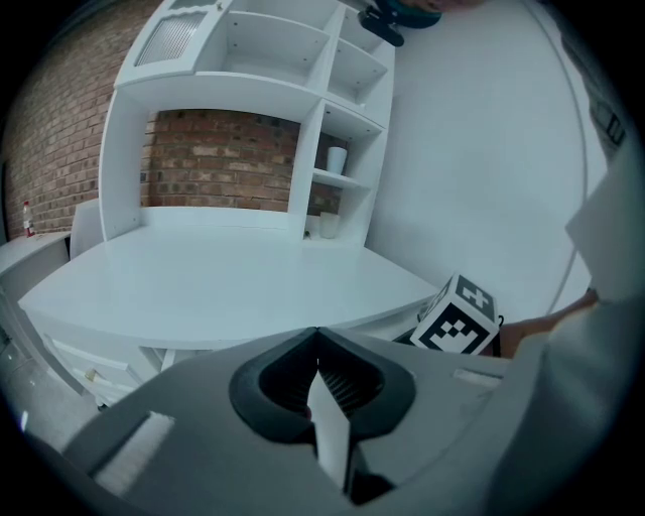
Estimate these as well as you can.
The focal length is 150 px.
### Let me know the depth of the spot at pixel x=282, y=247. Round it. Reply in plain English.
Its depth is about 47 centimetres.

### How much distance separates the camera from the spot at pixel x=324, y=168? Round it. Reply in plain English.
Around 76 centimetres.

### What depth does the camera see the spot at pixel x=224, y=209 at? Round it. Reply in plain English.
58 centimetres.

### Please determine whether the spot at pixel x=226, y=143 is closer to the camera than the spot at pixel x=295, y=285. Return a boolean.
False

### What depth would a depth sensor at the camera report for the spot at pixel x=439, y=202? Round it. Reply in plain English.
Maybe 64 centimetres.

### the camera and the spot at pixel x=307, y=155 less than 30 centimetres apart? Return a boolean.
False

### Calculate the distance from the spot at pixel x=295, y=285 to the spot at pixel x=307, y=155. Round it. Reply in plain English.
Just about 44 centimetres.

